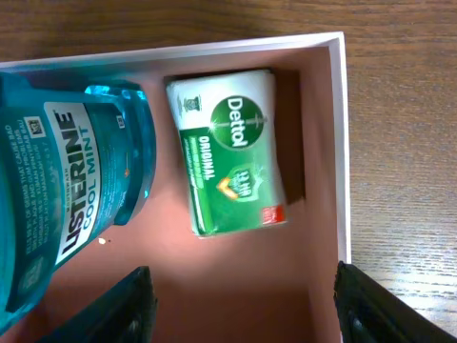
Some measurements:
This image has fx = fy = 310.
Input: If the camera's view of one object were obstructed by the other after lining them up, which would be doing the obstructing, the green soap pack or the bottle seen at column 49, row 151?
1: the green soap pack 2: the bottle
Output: 2
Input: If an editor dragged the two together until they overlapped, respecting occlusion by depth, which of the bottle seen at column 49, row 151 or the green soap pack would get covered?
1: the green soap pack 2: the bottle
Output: 1
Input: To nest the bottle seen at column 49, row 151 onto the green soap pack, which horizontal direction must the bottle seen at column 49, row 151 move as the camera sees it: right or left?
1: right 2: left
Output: 1
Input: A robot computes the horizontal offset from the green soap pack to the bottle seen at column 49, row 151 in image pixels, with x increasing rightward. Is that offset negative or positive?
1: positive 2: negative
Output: 2
